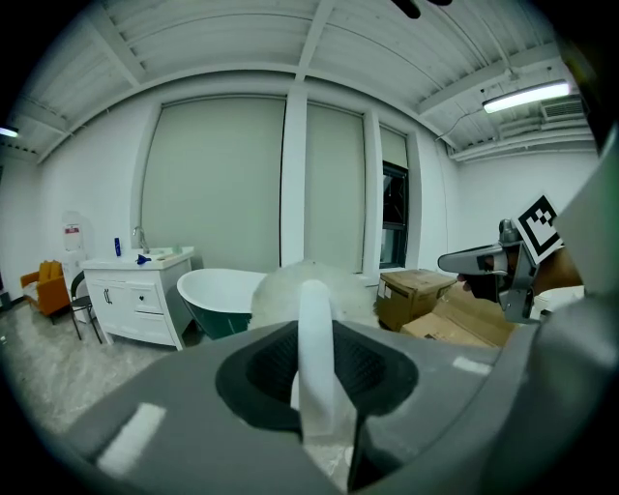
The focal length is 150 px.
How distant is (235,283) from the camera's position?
3.536 feet

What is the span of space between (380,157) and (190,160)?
195.2cm

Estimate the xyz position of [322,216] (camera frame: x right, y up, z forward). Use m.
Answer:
(0.114, 0.343, 1.477)

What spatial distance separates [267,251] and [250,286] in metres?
0.36

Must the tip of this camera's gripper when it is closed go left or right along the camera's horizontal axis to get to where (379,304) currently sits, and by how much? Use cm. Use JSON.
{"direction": "right", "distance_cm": 66.2}

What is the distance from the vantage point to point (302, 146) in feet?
3.93

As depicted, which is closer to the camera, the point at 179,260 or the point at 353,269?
the point at 179,260

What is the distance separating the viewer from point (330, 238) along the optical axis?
153.4cm

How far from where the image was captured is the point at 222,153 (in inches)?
43.25

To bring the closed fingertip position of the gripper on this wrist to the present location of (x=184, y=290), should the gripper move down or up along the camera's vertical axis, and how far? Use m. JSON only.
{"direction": "down", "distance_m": 0.160}

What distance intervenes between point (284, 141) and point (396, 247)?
2030 millimetres

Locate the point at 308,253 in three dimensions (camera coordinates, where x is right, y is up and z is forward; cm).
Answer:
(-3.5, -4.6, 149.1)

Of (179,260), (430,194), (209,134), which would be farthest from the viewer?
(430,194)

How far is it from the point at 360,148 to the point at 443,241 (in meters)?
1.90

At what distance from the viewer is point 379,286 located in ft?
4.31

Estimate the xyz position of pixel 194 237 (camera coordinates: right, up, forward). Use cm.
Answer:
(-107.3, 11.1, 113.7)

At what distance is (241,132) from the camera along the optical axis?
1110 mm

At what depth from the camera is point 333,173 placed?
1440 millimetres

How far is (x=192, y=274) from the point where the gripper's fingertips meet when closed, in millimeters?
1086

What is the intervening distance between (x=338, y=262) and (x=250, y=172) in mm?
1289

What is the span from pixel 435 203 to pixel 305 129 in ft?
6.60

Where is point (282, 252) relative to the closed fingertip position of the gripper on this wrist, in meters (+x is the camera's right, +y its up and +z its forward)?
(-0.263, 0.022, 1.178)

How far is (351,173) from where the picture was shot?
1496 millimetres

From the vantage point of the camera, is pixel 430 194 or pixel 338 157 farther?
pixel 430 194

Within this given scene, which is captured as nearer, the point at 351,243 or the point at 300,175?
the point at 300,175

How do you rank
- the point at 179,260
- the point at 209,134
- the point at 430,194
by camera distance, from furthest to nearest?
the point at 430,194, the point at 209,134, the point at 179,260

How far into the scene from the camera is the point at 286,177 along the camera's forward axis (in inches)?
47.39
